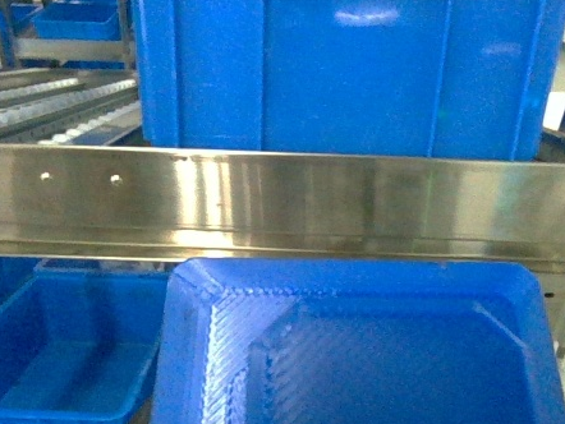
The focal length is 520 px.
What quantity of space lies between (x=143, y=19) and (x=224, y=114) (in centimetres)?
8.9

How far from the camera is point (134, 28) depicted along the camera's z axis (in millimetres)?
406

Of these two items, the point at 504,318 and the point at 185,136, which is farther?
the point at 185,136

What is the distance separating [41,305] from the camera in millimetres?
1033

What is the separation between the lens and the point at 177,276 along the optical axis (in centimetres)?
7.7

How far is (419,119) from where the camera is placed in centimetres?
40.8

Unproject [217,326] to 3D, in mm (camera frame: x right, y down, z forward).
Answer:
(-9, 16, 73)

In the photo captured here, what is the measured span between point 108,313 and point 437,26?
90.7 centimetres

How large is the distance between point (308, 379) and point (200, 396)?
1.5 centimetres

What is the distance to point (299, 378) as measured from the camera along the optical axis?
0.227 ft

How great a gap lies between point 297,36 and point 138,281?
2.546ft

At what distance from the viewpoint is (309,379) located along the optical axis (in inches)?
2.73

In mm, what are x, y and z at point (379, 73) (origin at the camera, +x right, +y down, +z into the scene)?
(73, -104, 397)

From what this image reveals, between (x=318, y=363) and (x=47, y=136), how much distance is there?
2.785 ft

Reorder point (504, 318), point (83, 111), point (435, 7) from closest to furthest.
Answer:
point (504, 318)
point (435, 7)
point (83, 111)

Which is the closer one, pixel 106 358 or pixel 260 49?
pixel 260 49

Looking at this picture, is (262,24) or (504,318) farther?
(262,24)

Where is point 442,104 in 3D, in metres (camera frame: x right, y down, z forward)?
(0.124, -0.083, 0.405)

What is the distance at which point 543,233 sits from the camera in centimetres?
43.2

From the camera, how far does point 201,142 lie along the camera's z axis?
0.421m

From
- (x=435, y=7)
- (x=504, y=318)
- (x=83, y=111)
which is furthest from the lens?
(x=83, y=111)

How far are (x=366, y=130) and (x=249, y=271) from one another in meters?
0.349

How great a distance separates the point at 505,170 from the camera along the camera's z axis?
1.352ft
